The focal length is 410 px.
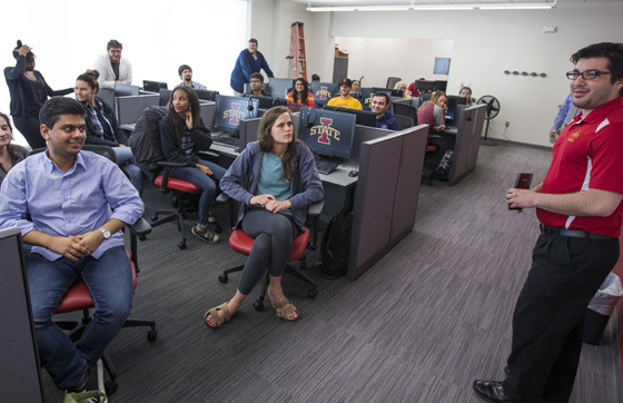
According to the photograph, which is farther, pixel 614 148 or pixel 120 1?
pixel 120 1

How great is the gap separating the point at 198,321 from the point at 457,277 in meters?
1.88

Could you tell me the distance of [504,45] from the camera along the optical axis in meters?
8.66

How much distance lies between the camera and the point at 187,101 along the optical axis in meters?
3.10

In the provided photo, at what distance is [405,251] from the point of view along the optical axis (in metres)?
3.42

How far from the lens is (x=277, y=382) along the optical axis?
1934 millimetres

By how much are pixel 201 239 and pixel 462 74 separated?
799 centimetres

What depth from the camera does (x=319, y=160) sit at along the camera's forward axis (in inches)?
125

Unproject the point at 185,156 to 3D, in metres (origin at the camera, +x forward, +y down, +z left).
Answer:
(3.23, -0.36, 1.02)

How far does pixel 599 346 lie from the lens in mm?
2437

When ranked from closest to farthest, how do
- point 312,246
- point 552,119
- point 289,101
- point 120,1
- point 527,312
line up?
point 527,312 → point 312,246 → point 289,101 → point 120,1 → point 552,119

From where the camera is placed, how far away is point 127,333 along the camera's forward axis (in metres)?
2.16

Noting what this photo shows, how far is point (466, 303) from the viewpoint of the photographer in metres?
2.76

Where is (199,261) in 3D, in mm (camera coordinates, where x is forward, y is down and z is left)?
(2965, 435, 823)

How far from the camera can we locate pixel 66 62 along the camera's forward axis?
20.0 ft

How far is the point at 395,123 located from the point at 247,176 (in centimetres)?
214

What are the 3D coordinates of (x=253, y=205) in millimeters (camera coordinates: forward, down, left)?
(2364, 22, 343)

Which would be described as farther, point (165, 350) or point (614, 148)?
point (165, 350)

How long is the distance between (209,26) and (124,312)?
26.4 ft

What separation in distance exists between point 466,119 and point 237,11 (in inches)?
239

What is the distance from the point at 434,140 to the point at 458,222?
5.64 feet

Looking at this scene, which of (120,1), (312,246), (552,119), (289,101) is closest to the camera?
(312,246)

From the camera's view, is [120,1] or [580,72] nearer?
[580,72]
